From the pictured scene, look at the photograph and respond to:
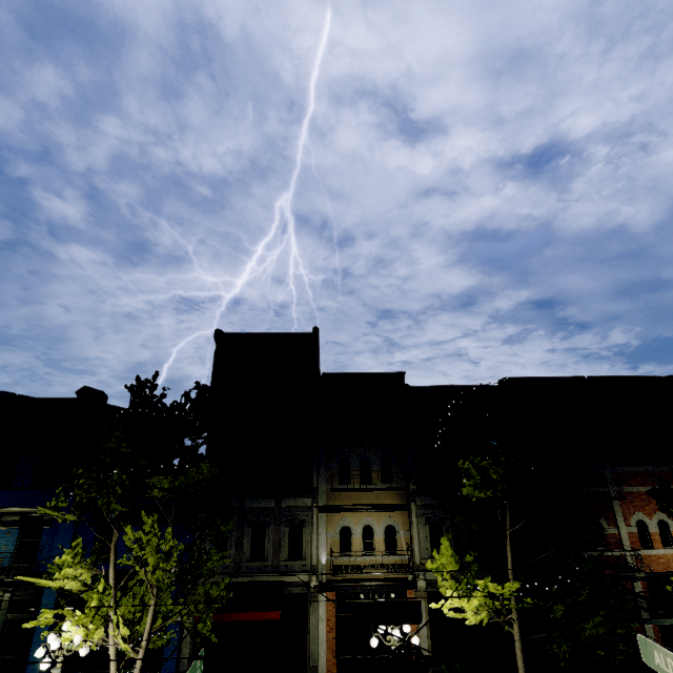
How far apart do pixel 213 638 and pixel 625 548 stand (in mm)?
16830

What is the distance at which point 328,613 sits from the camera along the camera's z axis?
44.3ft

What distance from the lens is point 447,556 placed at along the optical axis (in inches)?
464

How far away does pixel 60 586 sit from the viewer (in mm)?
10562

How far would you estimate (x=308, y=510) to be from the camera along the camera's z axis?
585 inches

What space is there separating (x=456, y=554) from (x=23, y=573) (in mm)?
17115

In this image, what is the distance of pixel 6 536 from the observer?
14.2 metres

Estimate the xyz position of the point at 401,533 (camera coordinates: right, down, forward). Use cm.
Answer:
(285, 867, 1480)

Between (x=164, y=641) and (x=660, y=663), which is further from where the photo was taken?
(x=164, y=641)

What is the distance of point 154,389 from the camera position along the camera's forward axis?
1222cm

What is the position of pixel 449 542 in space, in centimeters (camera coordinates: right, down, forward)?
(413, 751, 1229)

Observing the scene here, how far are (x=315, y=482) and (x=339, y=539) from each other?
2.57m

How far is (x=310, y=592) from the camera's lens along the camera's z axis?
13.7m

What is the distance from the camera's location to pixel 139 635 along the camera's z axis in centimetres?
1098

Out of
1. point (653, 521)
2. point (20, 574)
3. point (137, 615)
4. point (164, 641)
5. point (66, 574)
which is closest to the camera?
point (66, 574)

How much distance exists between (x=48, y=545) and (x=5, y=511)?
2420 millimetres

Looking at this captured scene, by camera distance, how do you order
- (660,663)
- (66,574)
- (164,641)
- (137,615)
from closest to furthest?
(660,663) → (66,574) → (164,641) → (137,615)

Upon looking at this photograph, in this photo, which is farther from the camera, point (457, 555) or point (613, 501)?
point (613, 501)

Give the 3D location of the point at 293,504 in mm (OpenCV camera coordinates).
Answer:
(-1893, 7453, 14953)

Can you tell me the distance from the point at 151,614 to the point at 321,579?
6.32 metres

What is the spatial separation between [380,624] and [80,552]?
8.57 meters

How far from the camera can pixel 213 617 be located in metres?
12.1

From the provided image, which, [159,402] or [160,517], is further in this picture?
[160,517]
